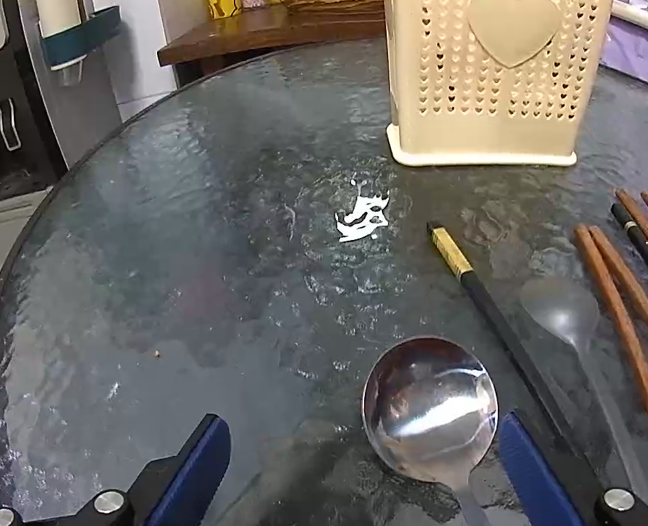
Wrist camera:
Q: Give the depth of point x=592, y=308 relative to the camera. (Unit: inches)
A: 6.4
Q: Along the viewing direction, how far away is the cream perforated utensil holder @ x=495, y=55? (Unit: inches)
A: 8.2
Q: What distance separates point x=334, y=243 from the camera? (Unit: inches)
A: 8.6
